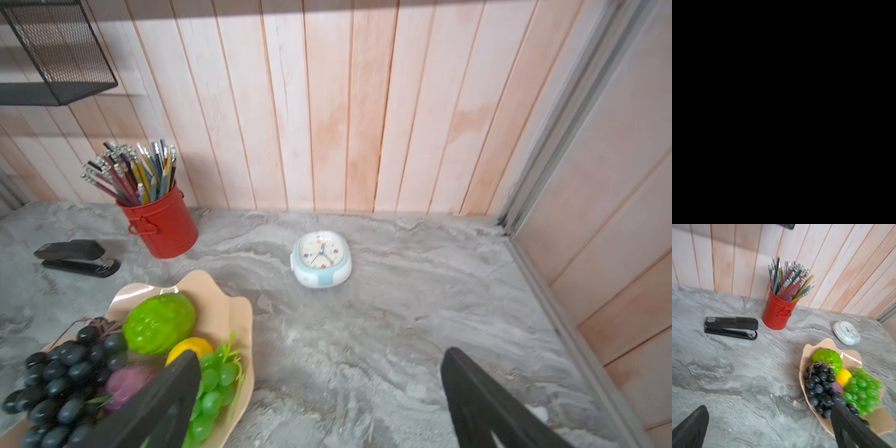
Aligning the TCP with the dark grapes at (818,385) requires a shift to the right.
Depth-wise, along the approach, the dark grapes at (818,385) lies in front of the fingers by one hundred thirty-three millimetres.
